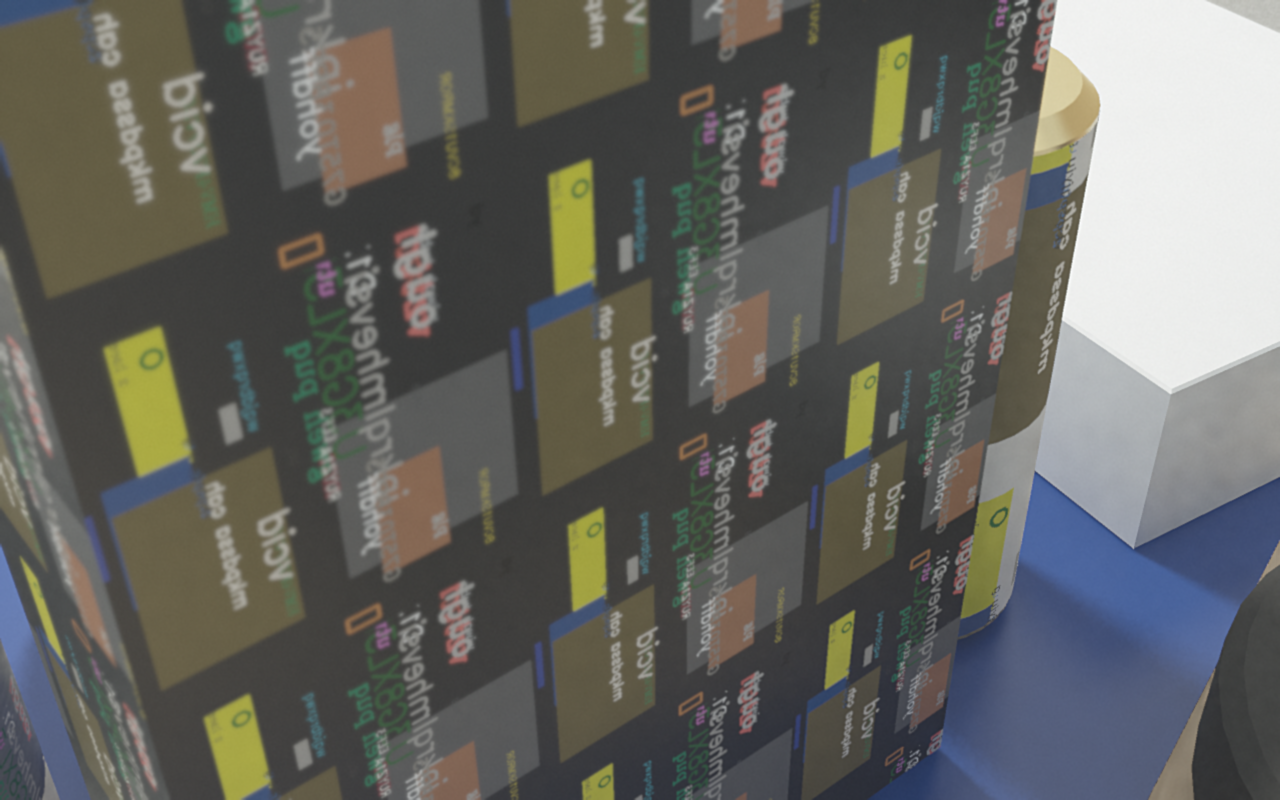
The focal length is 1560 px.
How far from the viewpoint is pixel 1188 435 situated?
372 millimetres

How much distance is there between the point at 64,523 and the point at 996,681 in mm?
234

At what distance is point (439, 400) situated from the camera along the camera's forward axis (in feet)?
0.630

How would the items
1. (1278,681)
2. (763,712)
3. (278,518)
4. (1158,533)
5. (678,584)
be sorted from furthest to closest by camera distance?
1. (1158,533)
2. (1278,681)
3. (763,712)
4. (678,584)
5. (278,518)

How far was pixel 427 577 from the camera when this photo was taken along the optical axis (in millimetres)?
206

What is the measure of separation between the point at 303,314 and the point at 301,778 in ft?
0.234

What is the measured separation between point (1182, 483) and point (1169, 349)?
3.6 centimetres

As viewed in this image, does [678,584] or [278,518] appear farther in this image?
[678,584]

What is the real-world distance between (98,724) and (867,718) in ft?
0.497

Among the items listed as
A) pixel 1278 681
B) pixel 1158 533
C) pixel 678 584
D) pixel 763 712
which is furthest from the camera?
pixel 1158 533

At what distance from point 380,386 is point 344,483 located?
1.3cm

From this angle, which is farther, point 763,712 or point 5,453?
point 763,712

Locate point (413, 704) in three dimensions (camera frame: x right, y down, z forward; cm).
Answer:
(-3.2, 4.2, 21.7)

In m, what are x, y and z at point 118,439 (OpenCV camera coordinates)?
(-0.055, 0.004, 0.165)

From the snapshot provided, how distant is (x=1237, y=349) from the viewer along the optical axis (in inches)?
14.56

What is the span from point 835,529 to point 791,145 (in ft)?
0.263

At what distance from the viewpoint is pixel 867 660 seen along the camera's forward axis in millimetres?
297

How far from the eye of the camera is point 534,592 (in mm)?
222

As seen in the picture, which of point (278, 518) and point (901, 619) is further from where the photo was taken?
point (901, 619)

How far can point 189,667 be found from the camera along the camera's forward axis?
187mm

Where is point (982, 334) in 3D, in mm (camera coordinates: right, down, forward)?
(59, -11, 267)

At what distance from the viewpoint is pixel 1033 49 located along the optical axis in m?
0.236

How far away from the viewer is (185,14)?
0.147m
